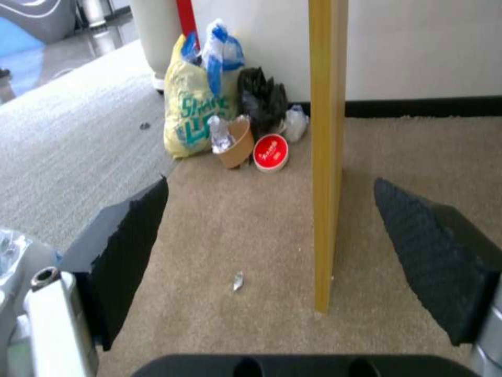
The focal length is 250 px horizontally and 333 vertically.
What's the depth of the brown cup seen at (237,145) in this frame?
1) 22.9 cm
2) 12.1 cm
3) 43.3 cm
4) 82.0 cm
4
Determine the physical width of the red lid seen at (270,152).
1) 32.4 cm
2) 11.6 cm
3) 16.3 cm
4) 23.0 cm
2
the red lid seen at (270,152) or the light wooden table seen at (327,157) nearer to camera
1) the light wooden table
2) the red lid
1
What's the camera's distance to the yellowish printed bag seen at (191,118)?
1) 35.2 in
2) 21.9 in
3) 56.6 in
1
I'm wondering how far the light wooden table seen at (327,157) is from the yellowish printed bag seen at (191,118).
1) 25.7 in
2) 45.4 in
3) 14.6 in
1
